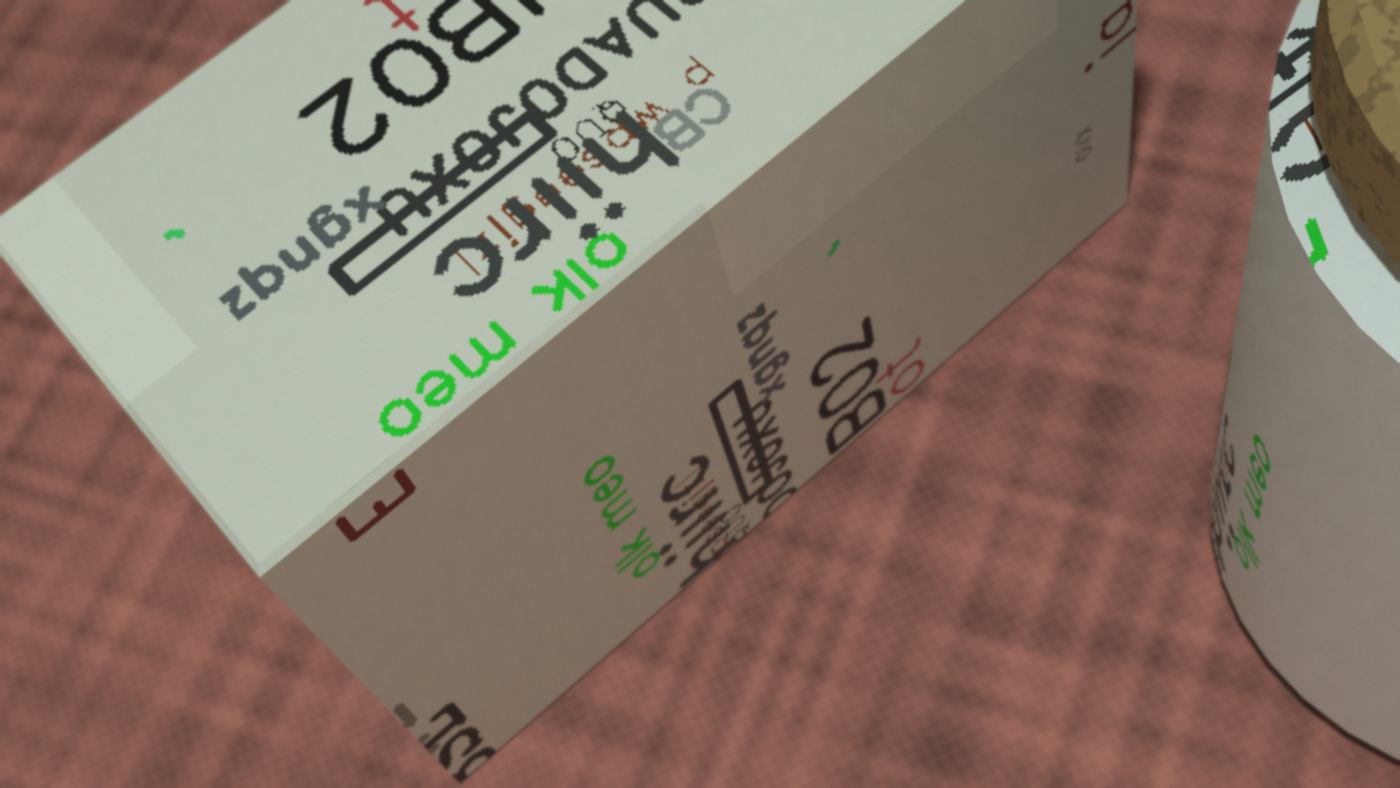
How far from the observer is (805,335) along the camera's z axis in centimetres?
22.6

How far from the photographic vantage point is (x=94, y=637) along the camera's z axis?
0.262 m

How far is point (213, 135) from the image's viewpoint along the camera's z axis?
21.0 centimetres

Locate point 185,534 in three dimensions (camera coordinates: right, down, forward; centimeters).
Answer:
(-7.5, 2.1, 26.8)

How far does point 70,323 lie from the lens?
200mm

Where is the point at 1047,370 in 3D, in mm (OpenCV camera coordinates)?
(49, -3, 257)

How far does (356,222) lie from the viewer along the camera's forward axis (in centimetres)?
20.0

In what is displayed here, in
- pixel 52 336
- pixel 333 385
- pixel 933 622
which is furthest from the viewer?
pixel 52 336

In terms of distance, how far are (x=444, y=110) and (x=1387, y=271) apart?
103 millimetres

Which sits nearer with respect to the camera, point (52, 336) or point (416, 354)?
point (416, 354)

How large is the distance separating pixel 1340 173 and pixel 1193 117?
12.2cm

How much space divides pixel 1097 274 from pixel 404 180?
108 mm

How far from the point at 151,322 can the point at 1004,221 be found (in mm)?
110

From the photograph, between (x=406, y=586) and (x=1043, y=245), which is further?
(x=1043, y=245)

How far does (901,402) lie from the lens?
0.258m

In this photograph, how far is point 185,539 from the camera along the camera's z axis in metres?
0.268

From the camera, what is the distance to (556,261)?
193 mm

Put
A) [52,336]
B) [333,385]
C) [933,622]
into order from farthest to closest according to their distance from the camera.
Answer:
1. [52,336]
2. [933,622]
3. [333,385]

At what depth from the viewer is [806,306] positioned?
8.72 inches

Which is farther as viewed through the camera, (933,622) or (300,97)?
(933,622)

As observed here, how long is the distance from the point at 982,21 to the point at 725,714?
0.312 feet

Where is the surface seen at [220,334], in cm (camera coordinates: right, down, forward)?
(-5.1, -0.6, 19.6)

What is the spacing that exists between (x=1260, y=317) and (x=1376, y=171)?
0.037 m
